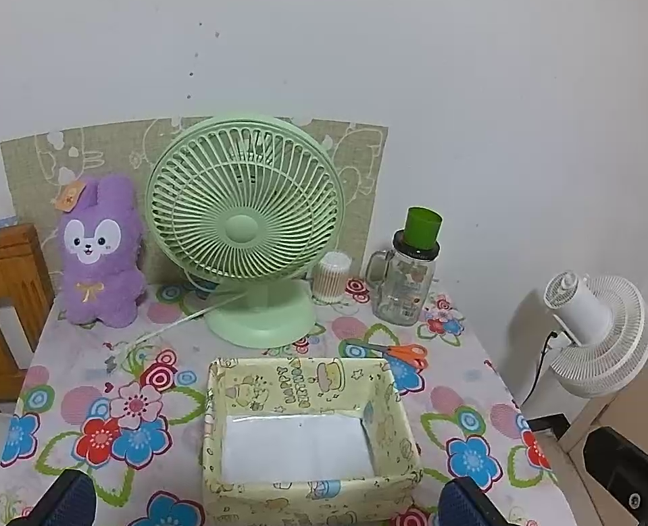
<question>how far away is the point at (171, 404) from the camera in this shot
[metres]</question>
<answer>0.467 metres.</answer>
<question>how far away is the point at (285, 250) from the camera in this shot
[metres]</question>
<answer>0.456 metres.</answer>
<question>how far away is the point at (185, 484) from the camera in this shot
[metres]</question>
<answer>0.377 metres.</answer>
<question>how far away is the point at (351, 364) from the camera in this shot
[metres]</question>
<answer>0.446 metres.</answer>
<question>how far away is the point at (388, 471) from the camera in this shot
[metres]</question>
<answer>0.387 metres.</answer>
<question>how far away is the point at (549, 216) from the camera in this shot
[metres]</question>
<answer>0.820 metres.</answer>
